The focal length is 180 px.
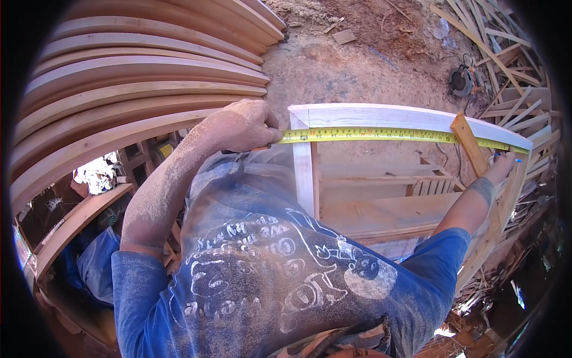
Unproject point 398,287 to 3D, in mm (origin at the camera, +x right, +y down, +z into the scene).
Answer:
(131, 126, 169)

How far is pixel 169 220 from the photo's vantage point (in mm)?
219

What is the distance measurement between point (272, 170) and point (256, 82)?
0.745 metres

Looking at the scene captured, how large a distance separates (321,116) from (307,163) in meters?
0.087

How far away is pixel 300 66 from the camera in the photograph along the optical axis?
3.230 feet

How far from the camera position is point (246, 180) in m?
0.343

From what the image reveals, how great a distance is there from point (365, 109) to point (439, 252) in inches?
10.54

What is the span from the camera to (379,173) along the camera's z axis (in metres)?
1.294

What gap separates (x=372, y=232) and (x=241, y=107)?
1.802ft

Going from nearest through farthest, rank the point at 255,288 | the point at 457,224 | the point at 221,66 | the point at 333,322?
1. the point at 333,322
2. the point at 255,288
3. the point at 457,224
4. the point at 221,66

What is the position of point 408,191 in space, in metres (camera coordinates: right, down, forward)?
(0.666, 0.041, 0.887)

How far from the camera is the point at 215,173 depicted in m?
0.465

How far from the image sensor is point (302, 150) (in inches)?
12.27

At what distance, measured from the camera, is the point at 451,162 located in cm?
115.3

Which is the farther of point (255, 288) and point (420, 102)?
point (420, 102)

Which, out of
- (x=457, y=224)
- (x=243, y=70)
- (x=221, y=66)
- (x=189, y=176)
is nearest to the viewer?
(x=189, y=176)

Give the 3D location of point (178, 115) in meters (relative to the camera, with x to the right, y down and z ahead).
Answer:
(-0.379, -0.231, 0.497)

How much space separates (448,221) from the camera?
26.1 cm

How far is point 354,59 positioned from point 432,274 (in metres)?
1.231

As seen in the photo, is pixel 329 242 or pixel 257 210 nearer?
pixel 329 242

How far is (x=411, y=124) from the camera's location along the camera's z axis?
26.8 cm

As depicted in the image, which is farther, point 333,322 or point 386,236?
point 386,236

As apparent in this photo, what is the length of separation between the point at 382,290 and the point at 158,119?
0.732 metres
